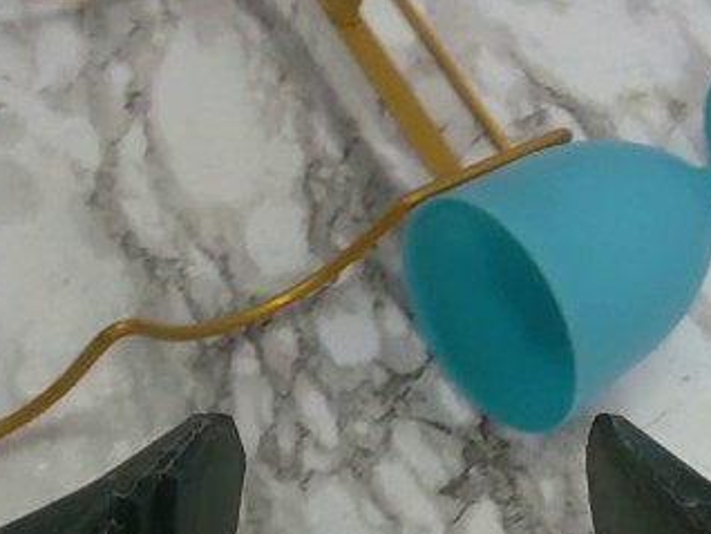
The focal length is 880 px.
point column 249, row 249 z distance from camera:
318 mm
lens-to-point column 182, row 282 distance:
308 mm
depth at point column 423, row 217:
287 mm
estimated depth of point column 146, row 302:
303 mm
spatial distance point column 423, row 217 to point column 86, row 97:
137 mm
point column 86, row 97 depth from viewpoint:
334 mm
